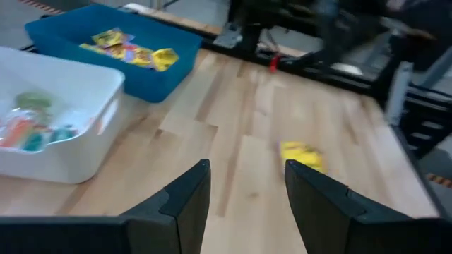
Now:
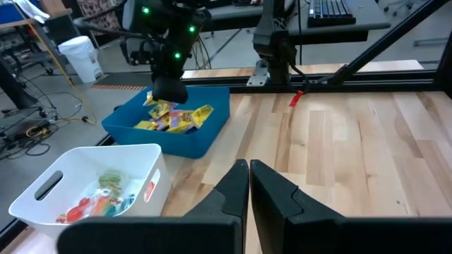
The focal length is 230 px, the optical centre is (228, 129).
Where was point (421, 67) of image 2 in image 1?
[363, 74]
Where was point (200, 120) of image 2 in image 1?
[161, 62]
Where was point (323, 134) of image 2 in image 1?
[284, 109]
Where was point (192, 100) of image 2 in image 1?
[152, 39]
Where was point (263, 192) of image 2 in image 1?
on the gripper
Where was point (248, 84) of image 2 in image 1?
[216, 42]
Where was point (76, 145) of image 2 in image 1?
out of view
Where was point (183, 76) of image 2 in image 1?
[141, 10]
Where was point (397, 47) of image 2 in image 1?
hidden
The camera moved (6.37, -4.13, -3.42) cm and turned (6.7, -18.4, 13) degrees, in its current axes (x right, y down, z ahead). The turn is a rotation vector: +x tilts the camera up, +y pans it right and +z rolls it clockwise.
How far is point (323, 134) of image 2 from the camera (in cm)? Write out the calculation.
In image 1: (284, 109)
Lens distortion: small
Without the rotation = (284, 109) rotated by (-6.7, 18.4, -13) degrees = (367, 112)
Disparity in x = 367 - 323 = 44 px
Pixels from centre = 367 - 228 = 139 px
Depth = (focal length · move right - pixels from centre · move ahead) / disparity = (230 · 6.37 - 139 · (-3.42)) / 44 = (1465.1 - (-475.38)) / 44 = 1940.48 / 44 = 44.1 cm
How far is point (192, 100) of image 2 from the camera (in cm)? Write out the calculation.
In image 1: (152, 39)
Lens distortion: small
Without the rotation = (152, 39) rotated by (-6.7, 18.4, -13) degrees = (216, 83)
Disparity in x = 216 - 192 = 24 px
Pixels from centre = 216 - 228 = -12 px
Depth = (focal length · move right - pixels from centre · move ahead) / disparity = (230 · 6.37 - (-12) · (-3.42)) / 24 = (1465.1 - 41.04) / 24 = 1424.06 / 24 = 59.3 cm
